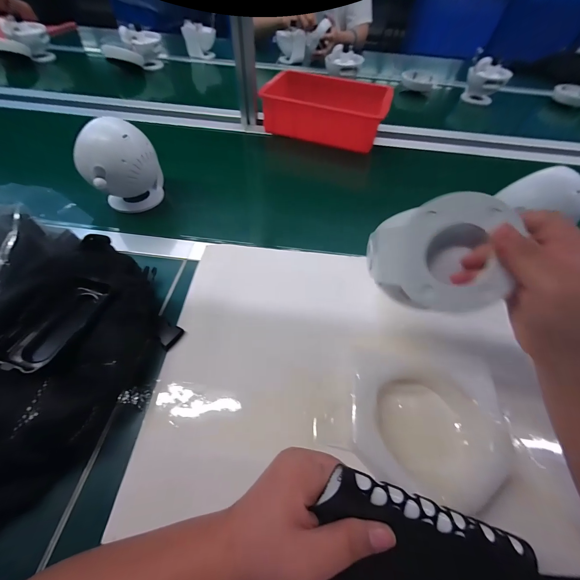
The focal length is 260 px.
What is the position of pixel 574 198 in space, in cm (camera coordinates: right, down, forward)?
(37.8, -12.2, 34.3)

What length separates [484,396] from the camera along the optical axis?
0.264 m

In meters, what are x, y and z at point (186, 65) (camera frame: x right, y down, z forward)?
(-0.382, -0.829, 0.951)

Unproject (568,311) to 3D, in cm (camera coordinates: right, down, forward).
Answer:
(18.6, 1.4, 17.2)

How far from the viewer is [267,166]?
30.33 inches

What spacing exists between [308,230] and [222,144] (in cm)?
35.1

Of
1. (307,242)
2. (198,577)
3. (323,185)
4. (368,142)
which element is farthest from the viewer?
(307,242)

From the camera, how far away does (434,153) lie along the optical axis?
0.673 metres

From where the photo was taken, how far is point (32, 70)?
2.803 ft

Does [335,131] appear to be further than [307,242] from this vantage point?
No

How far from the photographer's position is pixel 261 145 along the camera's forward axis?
0.734 metres

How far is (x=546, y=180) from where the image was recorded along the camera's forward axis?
1.172 feet

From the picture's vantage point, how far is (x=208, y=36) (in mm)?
925

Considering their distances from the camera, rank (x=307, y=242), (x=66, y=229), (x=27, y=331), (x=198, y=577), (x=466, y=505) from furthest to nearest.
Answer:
1. (x=307, y=242)
2. (x=66, y=229)
3. (x=27, y=331)
4. (x=466, y=505)
5. (x=198, y=577)

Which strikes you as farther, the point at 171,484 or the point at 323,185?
the point at 323,185

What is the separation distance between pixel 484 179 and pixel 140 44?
108.1 cm

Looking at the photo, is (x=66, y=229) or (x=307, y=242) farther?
(x=307, y=242)

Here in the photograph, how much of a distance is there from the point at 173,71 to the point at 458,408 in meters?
1.285

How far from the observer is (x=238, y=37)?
0.538 m

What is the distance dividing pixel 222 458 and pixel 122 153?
431 mm

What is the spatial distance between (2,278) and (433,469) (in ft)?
1.579

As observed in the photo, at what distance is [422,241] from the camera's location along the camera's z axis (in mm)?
206

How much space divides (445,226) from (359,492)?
0.625 ft
